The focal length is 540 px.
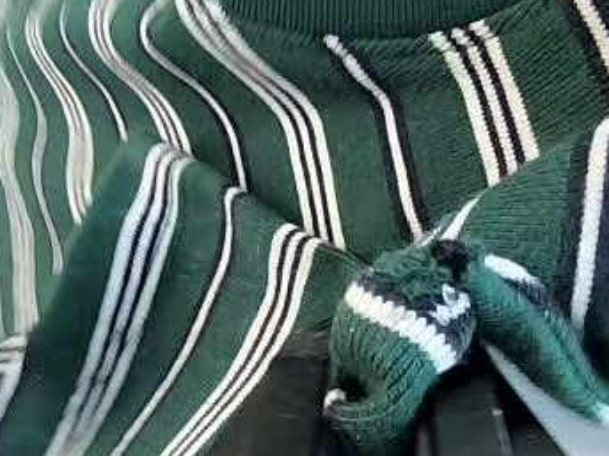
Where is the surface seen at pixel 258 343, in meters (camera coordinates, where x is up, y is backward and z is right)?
(-0.026, -0.119, -0.010)

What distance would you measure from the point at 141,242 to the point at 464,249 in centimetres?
9.0

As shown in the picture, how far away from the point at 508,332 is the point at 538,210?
0.020 m

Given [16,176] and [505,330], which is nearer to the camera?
[505,330]

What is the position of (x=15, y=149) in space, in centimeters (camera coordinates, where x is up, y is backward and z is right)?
(2.8, -21.9, -10.8)

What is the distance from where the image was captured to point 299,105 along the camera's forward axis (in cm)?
13.0

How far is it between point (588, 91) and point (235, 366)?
89mm

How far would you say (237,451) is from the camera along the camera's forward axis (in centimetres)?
5.9

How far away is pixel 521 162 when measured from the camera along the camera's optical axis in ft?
0.321

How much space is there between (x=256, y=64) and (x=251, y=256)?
4.6 centimetres

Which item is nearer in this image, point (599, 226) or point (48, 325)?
point (599, 226)

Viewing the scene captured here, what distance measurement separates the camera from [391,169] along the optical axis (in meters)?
0.114

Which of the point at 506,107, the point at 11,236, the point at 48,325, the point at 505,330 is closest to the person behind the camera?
the point at 505,330

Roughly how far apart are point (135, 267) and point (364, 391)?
87mm

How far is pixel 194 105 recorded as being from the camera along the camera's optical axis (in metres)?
0.150

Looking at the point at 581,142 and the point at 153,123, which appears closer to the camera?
the point at 581,142

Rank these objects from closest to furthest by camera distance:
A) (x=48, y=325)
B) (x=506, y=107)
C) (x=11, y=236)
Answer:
(x=506, y=107), (x=48, y=325), (x=11, y=236)

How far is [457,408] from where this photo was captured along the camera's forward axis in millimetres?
61

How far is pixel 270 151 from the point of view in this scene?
134 mm

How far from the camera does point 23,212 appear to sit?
0.208m

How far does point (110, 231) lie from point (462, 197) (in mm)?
86

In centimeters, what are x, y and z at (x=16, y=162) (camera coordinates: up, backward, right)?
(2.3, -21.6, -10.7)

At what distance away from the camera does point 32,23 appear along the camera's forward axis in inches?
8.82
